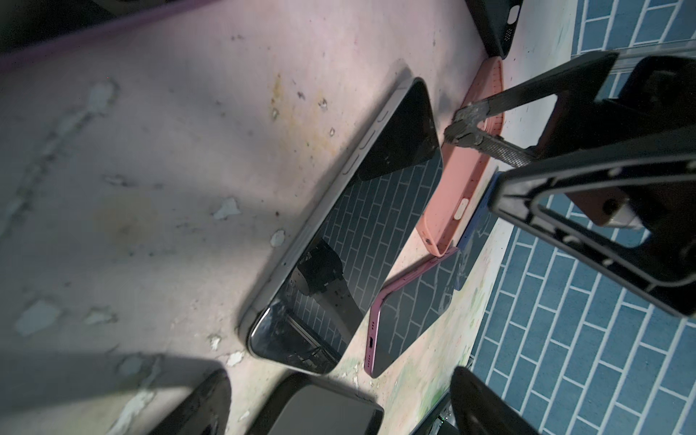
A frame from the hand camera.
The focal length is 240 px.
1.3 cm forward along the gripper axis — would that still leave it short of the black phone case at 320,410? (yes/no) Yes
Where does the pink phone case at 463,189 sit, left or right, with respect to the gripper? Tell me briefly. The pink phone case at 463,189? right.
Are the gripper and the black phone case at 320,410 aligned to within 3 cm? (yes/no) No
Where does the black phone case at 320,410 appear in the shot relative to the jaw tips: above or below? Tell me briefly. In the shot, the black phone case at 320,410 is below the jaw tips.
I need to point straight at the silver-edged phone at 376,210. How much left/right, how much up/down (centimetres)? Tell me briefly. 2.1 cm right and 4.2 cm up, roughly.
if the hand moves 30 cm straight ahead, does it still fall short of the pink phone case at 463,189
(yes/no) No
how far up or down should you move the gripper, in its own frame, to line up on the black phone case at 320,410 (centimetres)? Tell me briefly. Move 6.6 cm down.
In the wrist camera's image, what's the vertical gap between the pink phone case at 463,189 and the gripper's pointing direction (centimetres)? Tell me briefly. Shift 2.0 cm up to line up.
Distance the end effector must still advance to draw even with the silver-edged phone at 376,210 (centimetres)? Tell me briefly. 5.8 cm ahead.
